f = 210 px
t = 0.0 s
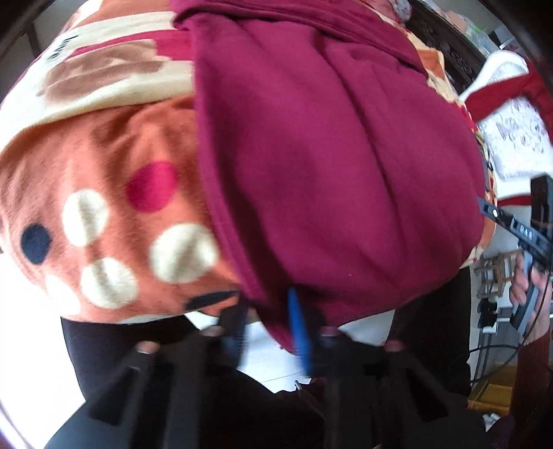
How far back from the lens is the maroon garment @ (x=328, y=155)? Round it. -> About 12 centimetres
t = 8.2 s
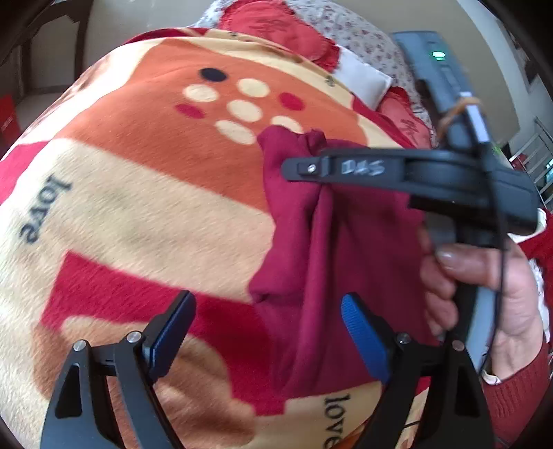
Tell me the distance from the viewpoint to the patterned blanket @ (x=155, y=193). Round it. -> About 14 centimetres
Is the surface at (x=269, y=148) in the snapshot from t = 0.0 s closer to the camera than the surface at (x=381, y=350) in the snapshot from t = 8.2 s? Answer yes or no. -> No
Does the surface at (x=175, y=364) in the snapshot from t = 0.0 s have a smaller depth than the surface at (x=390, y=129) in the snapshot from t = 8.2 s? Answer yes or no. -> Yes
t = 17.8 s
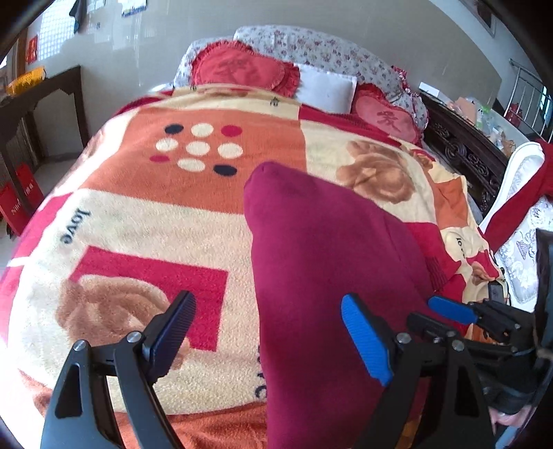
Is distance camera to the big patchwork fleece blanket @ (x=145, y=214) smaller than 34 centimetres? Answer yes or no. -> Yes
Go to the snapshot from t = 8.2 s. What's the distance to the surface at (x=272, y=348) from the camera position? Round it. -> About 13 centimetres
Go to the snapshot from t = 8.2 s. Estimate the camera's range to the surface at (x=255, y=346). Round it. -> About 13 centimetres
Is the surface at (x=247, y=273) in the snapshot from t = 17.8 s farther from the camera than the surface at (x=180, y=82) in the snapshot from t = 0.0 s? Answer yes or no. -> Yes
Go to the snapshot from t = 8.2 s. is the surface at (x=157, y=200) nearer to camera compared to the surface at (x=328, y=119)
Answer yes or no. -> Yes
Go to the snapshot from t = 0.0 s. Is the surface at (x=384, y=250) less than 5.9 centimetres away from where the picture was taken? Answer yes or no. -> No
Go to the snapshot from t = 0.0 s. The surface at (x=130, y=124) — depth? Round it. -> About 10 centimetres
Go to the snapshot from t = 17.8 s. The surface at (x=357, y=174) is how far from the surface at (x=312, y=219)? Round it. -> About 20 centimetres
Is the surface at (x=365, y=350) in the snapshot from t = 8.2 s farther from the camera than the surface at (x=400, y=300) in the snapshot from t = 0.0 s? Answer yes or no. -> No
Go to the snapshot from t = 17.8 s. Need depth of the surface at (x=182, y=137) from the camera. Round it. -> About 31 centimetres
